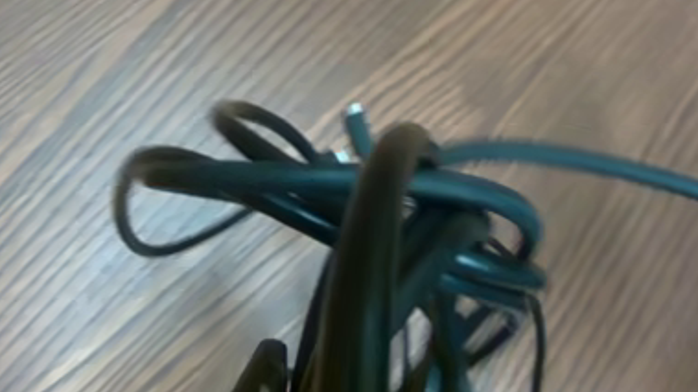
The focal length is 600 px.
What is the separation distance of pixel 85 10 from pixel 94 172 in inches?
3.89

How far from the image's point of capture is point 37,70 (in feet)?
1.069

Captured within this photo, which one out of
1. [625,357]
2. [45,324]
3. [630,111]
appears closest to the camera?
[45,324]

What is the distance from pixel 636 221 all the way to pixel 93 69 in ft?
1.150

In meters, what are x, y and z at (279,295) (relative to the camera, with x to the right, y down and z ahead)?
(-0.039, 0.055, 0.336)

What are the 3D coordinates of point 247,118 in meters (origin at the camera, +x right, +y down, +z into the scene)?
(-0.060, -0.046, 0.351)

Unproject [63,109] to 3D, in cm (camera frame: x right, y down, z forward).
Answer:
(-16.1, -4.9, 32.6)

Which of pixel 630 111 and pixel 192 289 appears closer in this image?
pixel 192 289

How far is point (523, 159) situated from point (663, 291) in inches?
4.84

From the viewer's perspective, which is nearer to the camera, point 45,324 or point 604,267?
point 45,324

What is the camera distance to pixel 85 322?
30.9cm

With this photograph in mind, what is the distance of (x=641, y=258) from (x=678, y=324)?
4.6 centimetres

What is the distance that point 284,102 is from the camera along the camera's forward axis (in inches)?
14.06

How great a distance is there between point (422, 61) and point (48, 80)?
0.226 metres

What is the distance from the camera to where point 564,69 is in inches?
16.08

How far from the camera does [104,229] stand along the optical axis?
31.9cm

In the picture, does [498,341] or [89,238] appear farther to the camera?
[498,341]

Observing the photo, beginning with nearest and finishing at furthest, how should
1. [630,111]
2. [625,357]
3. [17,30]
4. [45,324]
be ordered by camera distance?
[45,324] < [17,30] < [625,357] < [630,111]

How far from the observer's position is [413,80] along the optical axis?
1.247ft

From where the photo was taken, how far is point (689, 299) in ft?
1.298

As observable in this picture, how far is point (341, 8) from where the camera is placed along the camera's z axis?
14.88 inches

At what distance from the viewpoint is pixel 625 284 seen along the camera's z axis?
387mm
